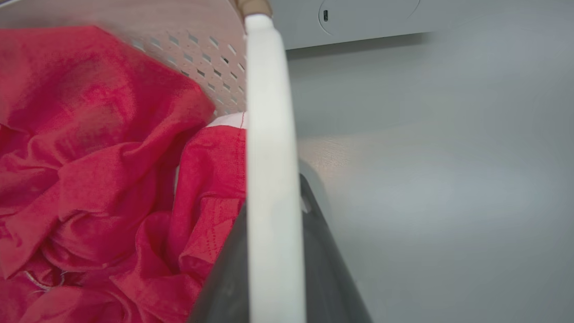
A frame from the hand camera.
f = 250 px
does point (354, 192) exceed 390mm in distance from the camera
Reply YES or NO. NO.
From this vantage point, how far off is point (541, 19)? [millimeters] 188mm from the camera.
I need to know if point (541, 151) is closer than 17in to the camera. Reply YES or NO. YES.
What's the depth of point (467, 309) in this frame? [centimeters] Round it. Approximately 17cm.
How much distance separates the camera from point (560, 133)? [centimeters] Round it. 17cm from the camera.
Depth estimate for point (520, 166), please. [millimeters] Looks like 176mm.
